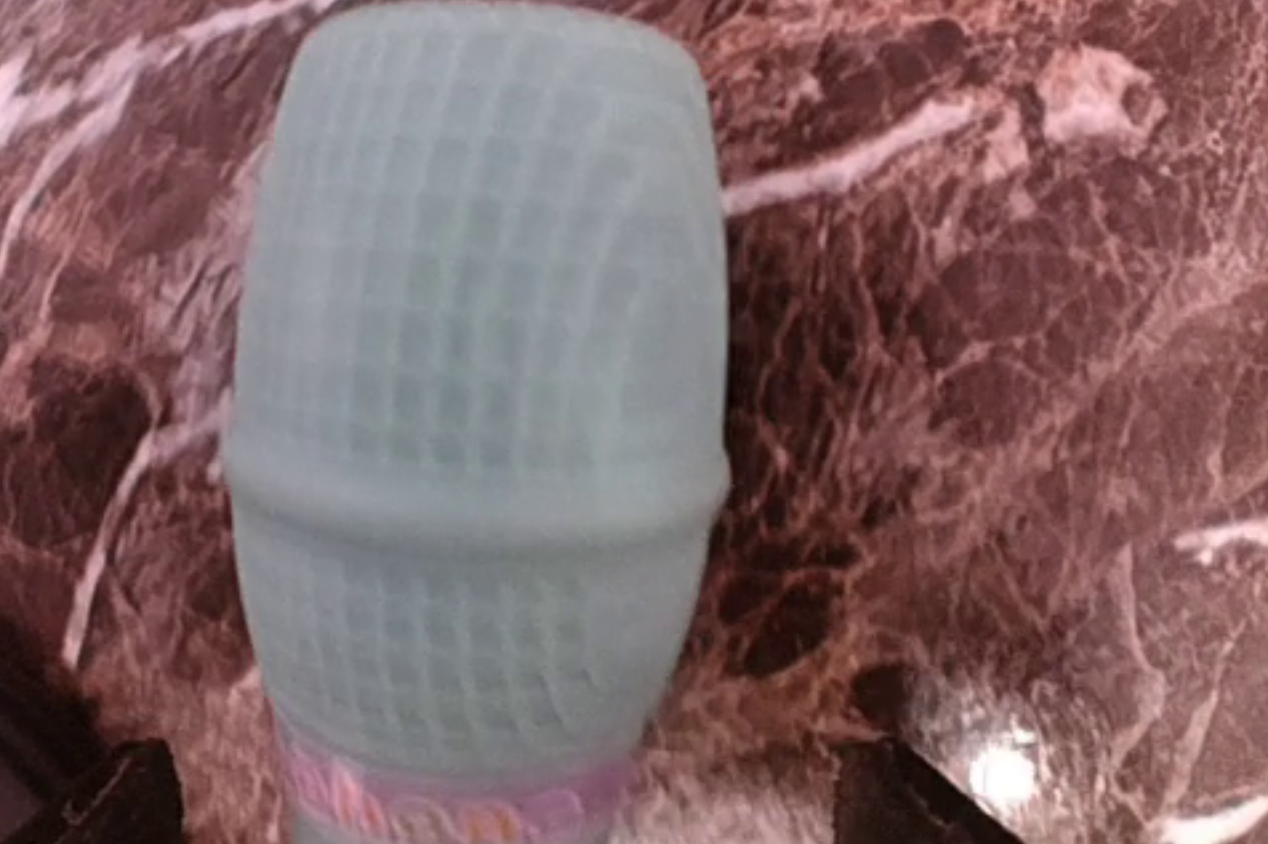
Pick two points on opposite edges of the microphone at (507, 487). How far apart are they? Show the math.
Actual span ≈ 4.2 cm
Endpoints: (230, 487), (725, 487)
Span in pixels = 725 - 230 = 495 px
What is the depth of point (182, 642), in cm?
11.7
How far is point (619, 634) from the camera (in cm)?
7.2
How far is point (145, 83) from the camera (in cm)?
11.3
